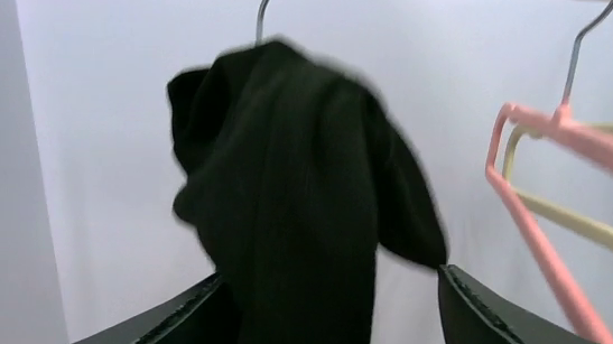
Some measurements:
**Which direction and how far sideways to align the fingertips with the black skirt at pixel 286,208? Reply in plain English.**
The sideways correction needed to align the end effector with the black skirt at pixel 286,208 is 13 millimetres to the left.

